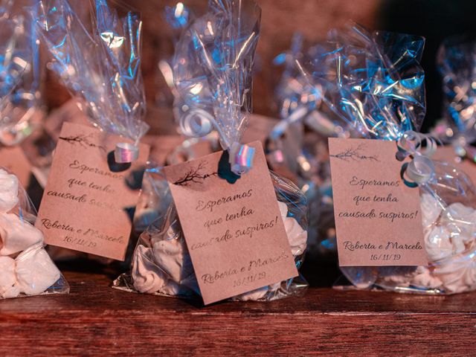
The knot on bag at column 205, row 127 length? 0.044 meters.
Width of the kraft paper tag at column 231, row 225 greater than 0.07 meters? No.
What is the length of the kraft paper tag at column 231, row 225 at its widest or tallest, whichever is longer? 0.067 meters.
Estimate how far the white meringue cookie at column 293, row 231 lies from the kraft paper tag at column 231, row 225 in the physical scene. 0.032 meters.
